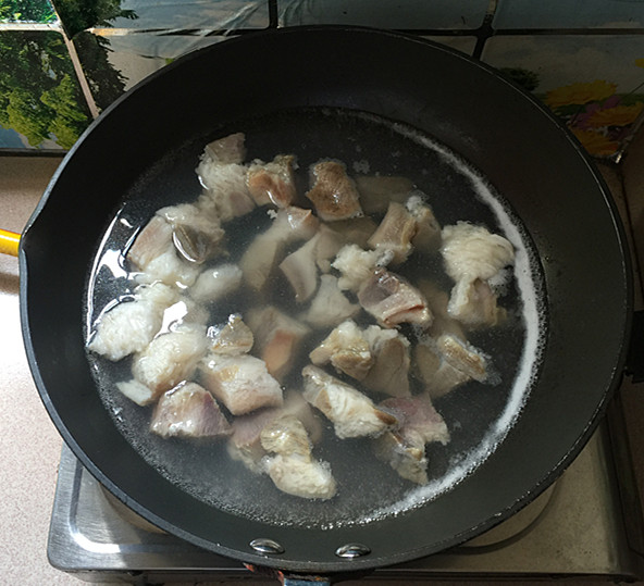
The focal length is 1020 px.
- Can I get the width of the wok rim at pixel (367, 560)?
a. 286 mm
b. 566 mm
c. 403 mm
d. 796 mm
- a
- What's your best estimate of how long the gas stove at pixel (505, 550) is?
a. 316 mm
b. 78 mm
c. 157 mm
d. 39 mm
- a
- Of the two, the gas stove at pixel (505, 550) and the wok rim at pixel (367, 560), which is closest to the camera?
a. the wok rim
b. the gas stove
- a
